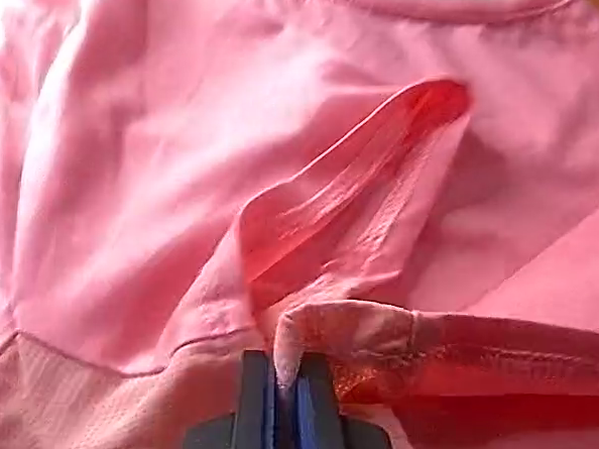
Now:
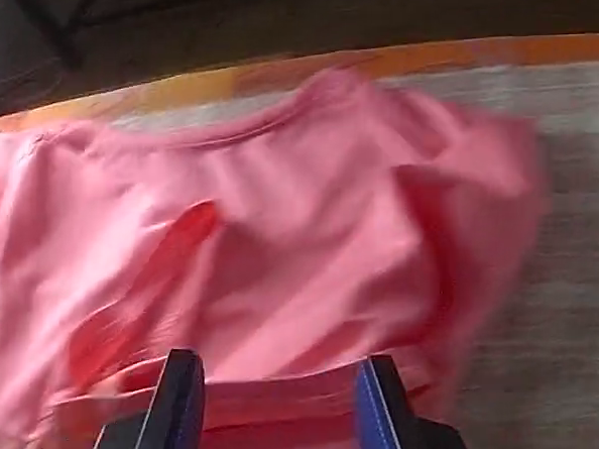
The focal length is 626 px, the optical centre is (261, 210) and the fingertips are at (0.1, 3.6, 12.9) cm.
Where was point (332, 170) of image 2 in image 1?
[570, 97]
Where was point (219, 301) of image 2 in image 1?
[452, 213]
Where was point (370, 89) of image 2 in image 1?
out of view
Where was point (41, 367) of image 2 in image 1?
[162, 249]
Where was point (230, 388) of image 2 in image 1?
[562, 337]
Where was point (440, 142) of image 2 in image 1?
out of view
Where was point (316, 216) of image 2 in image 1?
[558, 143]
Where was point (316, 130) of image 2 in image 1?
[542, 45]
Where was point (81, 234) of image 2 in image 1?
[206, 69]
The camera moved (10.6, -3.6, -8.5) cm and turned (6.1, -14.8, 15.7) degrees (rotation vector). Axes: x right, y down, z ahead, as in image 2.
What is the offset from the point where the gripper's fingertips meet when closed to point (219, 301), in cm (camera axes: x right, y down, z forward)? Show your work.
Match in image 1: (452, 213)
Lens distortion: small
Without the rotation = (452, 213) rotated by (-6.1, 14.8, -15.7) degrees = (649, 201)
Disparity in x = 649 − 219 = 430 px
Pixels from centre = 649 − 261 = 388 px
Depth = (focal length × move right − pixels from centre × move ahead) ÷ disparity = (626 × 10.6 − 388 × (-8.5)) ÷ 430 = (6635.6 − (-3298)) ÷ 430 = 9933.6 ÷ 430 = 23.1 cm
Right of the camera = (x − centre x) × depth ÷ focal length = (219 − 261) × 23.1 ÷ 626 = -1.5 cm
Down from the camera = (y − centre y) × depth ÷ focal length = (301 − 210) × 23.1 ÷ 626 = 3.4 cm
From the fingertips = (right, down, depth) − fingertips = (-1.5, 3.4, 23.1) − (0.1, 3.6, 12.9) = (-1.6, -0.2, 10.2) cm
Between the fingers? no
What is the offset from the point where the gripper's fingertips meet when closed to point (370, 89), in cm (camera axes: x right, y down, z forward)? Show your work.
Match in image 1: out of view, so can't triangulate
Depth by eye ≈ 25.2 cm
Right of the camera ≈ 4.5 cm
Down from the camera ≈ -5.0 cm
From the fingertips = (right, down, depth) − fingertips = (4.5, -5.0, 25.2) − (0.1, 3.6, 12.9) = (4.4, -8.6, 12.3) cm
Between the fingers? no
